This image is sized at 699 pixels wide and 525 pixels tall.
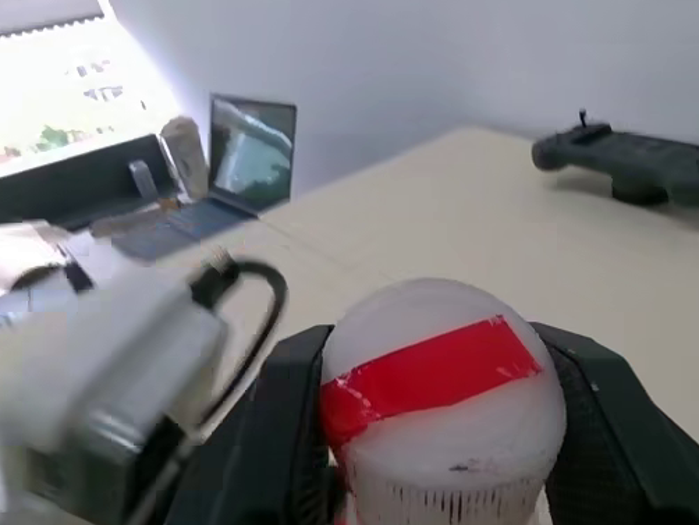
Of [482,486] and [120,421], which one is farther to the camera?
[120,421]

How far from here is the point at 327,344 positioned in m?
0.08

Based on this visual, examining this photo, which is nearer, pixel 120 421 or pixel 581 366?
pixel 581 366

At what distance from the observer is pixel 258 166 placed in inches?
44.19

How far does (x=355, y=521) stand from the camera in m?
0.08

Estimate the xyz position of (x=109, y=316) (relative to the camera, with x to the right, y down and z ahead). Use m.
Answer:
(-0.051, 0.012, 0.117)

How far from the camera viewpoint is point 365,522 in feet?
0.26

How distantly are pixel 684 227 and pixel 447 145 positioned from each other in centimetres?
39.8

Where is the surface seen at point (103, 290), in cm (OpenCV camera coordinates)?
(-5.4, 0.6, 12.2)

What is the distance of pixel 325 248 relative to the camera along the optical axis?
617 millimetres

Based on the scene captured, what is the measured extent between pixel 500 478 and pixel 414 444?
1.1 cm

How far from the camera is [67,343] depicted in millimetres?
113

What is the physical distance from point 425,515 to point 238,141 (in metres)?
1.17

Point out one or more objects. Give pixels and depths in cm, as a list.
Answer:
- cap [442, 386]: 7.1 cm

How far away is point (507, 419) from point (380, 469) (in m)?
0.02

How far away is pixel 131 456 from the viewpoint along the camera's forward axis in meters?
0.11

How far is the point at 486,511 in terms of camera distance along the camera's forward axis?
0.07 meters

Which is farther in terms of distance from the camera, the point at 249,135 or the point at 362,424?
the point at 249,135
